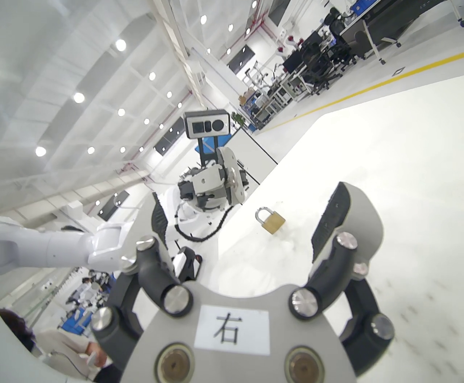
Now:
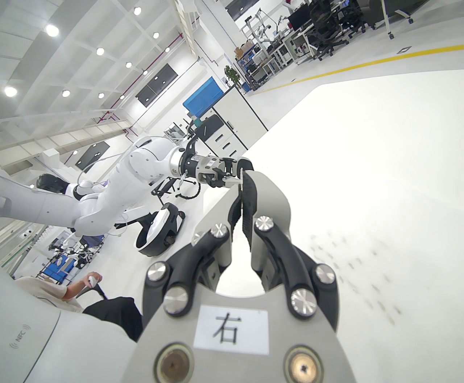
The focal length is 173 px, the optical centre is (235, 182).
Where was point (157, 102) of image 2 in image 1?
[172, 150]
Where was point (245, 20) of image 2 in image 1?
[245, 72]
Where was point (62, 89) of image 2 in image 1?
[87, 146]
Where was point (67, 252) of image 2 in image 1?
[84, 306]
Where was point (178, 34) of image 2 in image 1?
[188, 92]
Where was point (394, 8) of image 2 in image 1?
[380, 36]
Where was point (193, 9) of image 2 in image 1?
[199, 69]
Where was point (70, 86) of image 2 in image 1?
[95, 144]
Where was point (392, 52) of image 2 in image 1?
[387, 75]
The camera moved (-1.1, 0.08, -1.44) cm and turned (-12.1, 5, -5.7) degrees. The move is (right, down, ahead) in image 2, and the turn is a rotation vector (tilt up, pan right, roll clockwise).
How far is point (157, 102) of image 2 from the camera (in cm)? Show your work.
Same point in image 1: (172, 150)
Lens distortion: small
With the camera's turn undone = (172, 150) rotated by (12.1, -5, 5.7) degrees = (155, 100)
Disparity in x = 155 - 157 = -2 px, too small to triangulate
Estimated depth ≈ 608.5 cm
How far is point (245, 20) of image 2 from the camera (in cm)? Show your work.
Same point in image 1: (245, 72)
Lens distortion: too large to triangulate
Estimated depth ≈ 541.7 cm
